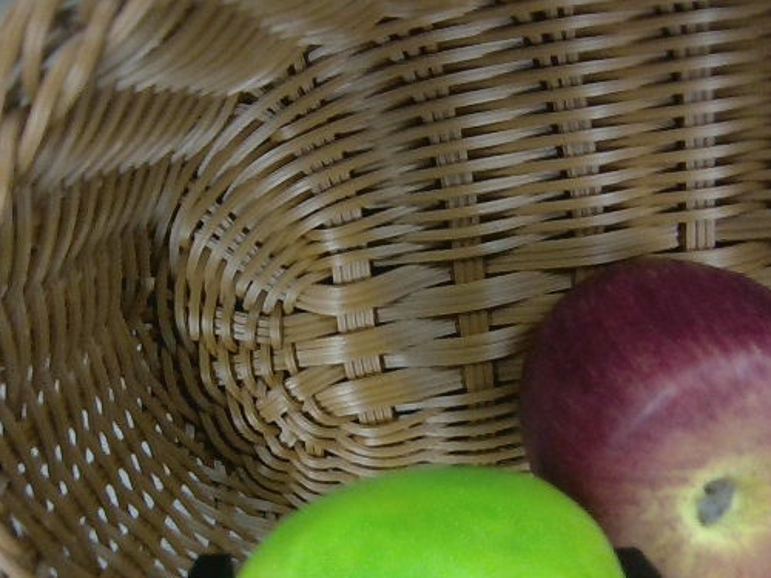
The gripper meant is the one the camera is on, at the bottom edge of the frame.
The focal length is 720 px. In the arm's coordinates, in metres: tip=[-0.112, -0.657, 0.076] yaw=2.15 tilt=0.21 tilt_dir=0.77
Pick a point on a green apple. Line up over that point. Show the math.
Green apple: at (454, 577)
Where the gripper would land: (393, 450)
Error right in the picture: about 0.003 m
Error up in the picture: about 0.023 m, ignoring height (the point only appears below the landing spot because of the viewpoint)
Picture right, in the arm's axes = (cos(yaw), sin(yaw)) = (cos(2.15), sin(2.15)) = (-0.547, 0.837)
Picture up, in the arm's axes = (-sin(yaw), cos(yaw)) = (-0.837, -0.547)
Move = error right * picture right + error up * picture up = 0.003 * (-0.547, 0.837) + 0.023 * (-0.837, -0.547) = (-0.021, -0.010) m
Target = tip + move = (-0.112, -0.657) + (-0.021, -0.010) = (-0.133, -0.667) m
Length of the move = sqrt((-0.021)^2 + (-0.010)^2) = 0.023 m
Lined up to begin with (within 0.02 m)? 0.023 >= 0.02, so no
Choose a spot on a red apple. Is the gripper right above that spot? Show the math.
Red apple: at (686, 399)
Where the gripper would land: (393, 450)
Error right in the picture: about 0.053 m
Error up in the picture: about 0.043 m
Picture right, in the arm's axes = (cos(yaw), sin(yaw)) = (cos(2.15), sin(2.15)) = (-0.547, 0.837)
Picture up, in the arm's axes = (-sin(yaw), cos(yaw)) = (-0.837, -0.547)
Move = error right * picture right + error up * picture up = 0.053 * (-0.547, 0.837) + 0.043 * (-0.837, -0.547) = (-0.065, 0.021) m
Target = tip + move = (-0.112, -0.657) + (-0.065, 0.021) = (-0.177, -0.636) m
Length of the move = sqrt((-0.065)^2 + 0.021^2) = 0.068 m
Lined up (within 0.02 m)? 0.068 >= 0.02, so no
